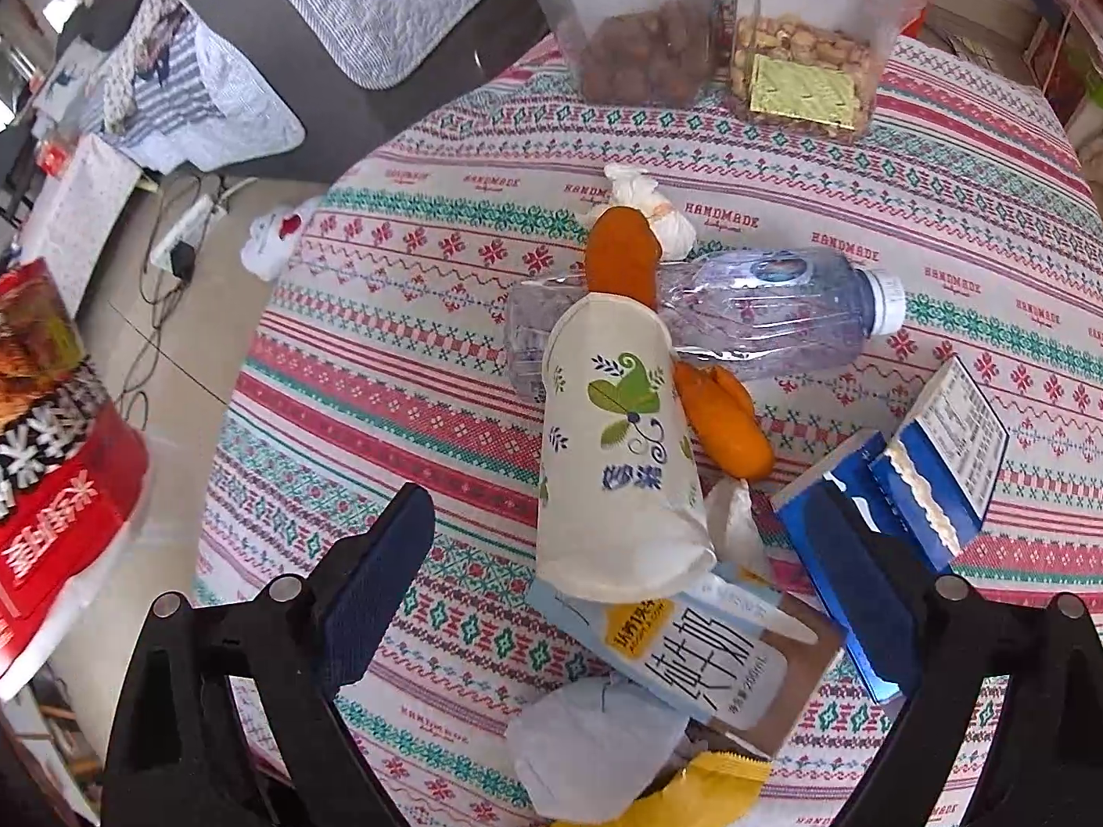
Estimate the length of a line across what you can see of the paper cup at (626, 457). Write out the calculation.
Physical span ≈ 9.8 cm
Edge pixels: (626, 297), (626, 602)
Span in the image = 602 - 297 = 305 px
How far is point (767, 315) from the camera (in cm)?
20.6
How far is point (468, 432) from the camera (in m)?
0.23
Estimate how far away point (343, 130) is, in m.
0.45
